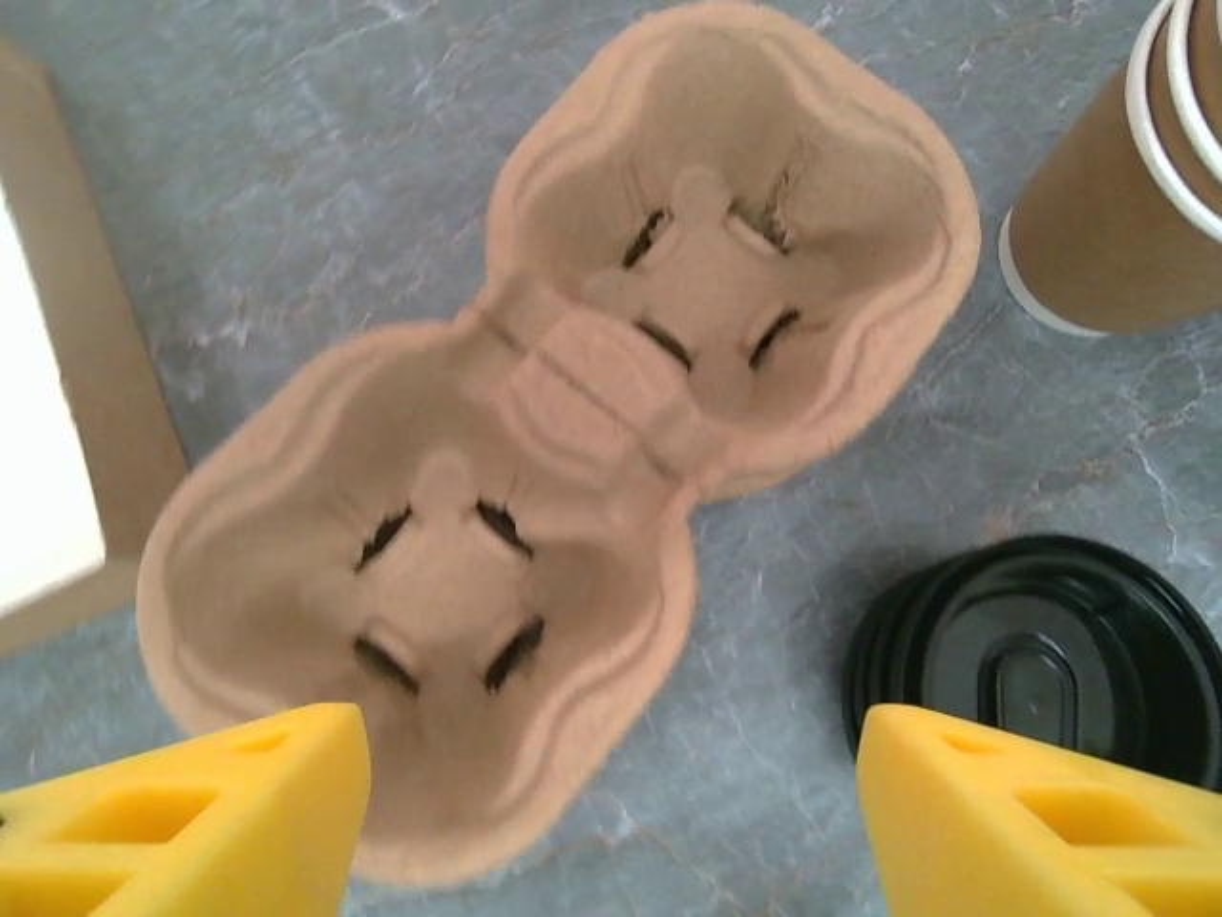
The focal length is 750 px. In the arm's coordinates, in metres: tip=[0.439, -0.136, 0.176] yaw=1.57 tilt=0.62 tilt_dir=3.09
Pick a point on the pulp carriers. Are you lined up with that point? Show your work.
Pulp carriers: pixel (575, 440)
Where the gripper would land if lowered straight down: (603, 678)
Gap right in the picture ≈ -0.005 m
Gap up in the picture ≈ 0.051 m
Picture right, in the arm's axes = (cos(yaw), sin(yaw)) = (cos(1.57), sin(1.57)) = (0.001, 1.000)
Picture up, in the arm's axes = (-sin(yaw), cos(yaw)) = (-1.000, 0.001)
Move = gap right * picture right + gap up * picture up = -0.005 * (0.001, 1.000) + 0.051 * (-1.000, 0.001) = (-0.051, -0.005) m
Goal = tip + move = (0.439, -0.136) + (-0.051, -0.005) = (0.388, -0.141) m
Distance to move = sqrt((-0.051)^2 + (-0.005)^2) = 0.051 m
Lined up (within 0.02 m)? 0.051 >= 0.02, so no
